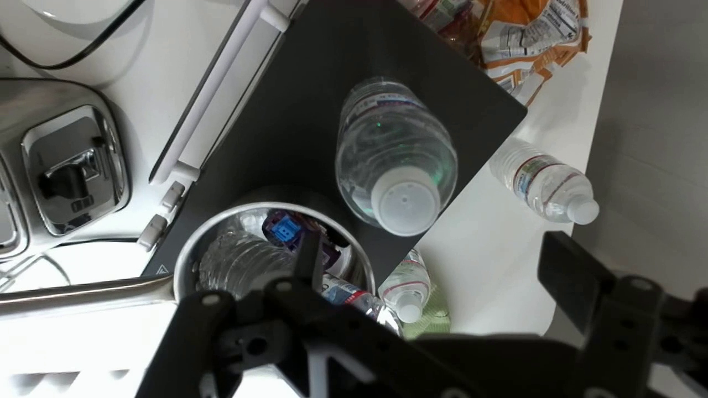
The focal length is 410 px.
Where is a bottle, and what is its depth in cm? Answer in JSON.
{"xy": [396, 150], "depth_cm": 18.2}
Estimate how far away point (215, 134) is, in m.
0.543
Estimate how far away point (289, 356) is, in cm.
11.6
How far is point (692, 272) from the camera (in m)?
0.900
